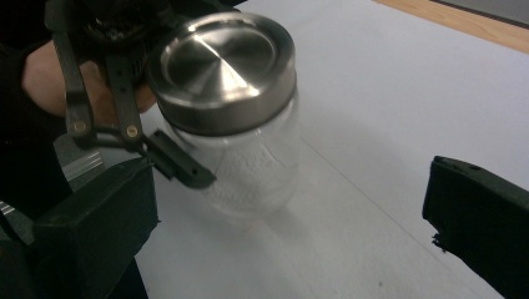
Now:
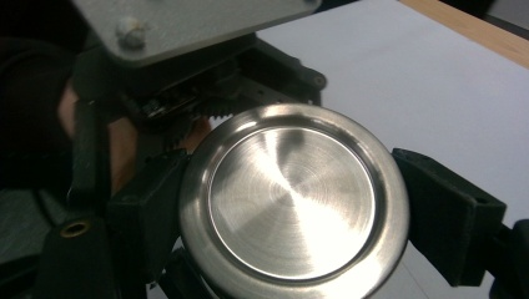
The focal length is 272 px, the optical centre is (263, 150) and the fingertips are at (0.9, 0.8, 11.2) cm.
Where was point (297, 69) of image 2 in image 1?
[217, 4]
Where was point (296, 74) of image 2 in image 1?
[216, 8]
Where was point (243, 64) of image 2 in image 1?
[175, 5]
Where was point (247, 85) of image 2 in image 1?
[181, 19]
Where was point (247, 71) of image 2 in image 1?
[180, 10]
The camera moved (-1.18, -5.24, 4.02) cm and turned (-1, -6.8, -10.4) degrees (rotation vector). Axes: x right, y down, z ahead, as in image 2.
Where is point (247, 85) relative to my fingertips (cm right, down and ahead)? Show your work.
Same point in image 1: (181, 19)
Lens distortion: small
With the camera's turn undone = (181, 19) rotated by (1, 6.8, 10.4) degrees = (239, 7)
Disparity in y = 7 - 85 = -78 px
Pixels from centre = 7 - 150 = -143 px
Depth = (focal length * move down - pixels from centre * move ahead) / disparity = (272 * (-5.24) - (-143) * 4.02) / (-78) = (-1425.28 - (-574.86)) / (-78) = -850.42 / (-78) = 10.9 cm
Right of the camera = (x - centre x) * depth / focal length = (247 - 263) * 10.9 / 272 = -0.6 cm
Down from the camera = (y - centre y) * depth / focal length = (85 - 150) * 10.9 / 272 = -2.6 cm
Offset = (right, down, depth) - fingertips = (-0.6, -2.6, 10.9) - (0.9, 0.8, 11.2) = (-1.5, -3.4, -0.3) cm
If I closed now, would that point be between the fingertips? no
